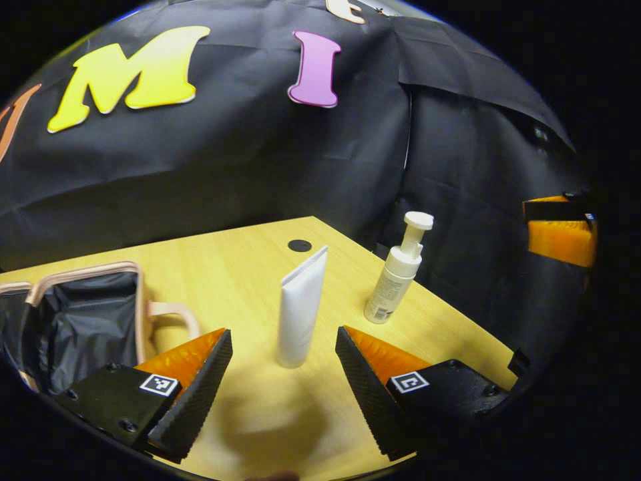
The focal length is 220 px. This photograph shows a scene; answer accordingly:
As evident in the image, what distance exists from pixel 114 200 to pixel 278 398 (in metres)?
0.472

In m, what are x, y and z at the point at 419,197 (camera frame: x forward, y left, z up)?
(0.686, -0.359, 0.171)

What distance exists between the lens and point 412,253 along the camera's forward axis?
0.796 ft

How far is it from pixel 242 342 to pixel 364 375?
205 mm

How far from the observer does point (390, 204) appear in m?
0.743

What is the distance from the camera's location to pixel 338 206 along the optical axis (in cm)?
60.2

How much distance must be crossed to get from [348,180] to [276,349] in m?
0.512

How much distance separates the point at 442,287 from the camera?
2.395ft

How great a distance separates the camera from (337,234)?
0.545 m

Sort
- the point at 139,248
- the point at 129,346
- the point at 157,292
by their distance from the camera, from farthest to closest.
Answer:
the point at 139,248, the point at 157,292, the point at 129,346

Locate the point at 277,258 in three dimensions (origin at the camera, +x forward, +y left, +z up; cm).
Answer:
(41.2, 8.5, -4.0)

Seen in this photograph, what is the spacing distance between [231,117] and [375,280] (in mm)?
465

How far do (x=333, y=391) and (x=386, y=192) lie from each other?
678mm

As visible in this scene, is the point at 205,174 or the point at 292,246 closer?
the point at 205,174

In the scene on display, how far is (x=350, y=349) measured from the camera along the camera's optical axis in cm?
10.9

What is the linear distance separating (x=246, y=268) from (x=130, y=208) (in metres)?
0.286

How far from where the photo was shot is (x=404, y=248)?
0.248 meters

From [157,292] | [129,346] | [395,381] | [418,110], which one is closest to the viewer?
[395,381]

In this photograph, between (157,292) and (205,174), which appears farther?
(205,174)

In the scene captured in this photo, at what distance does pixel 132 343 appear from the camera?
15.2 centimetres

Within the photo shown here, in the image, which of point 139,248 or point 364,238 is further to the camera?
point 364,238

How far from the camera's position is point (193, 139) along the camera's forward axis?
1.012 feet

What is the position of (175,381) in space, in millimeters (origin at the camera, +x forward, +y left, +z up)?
(52, 55, -66)
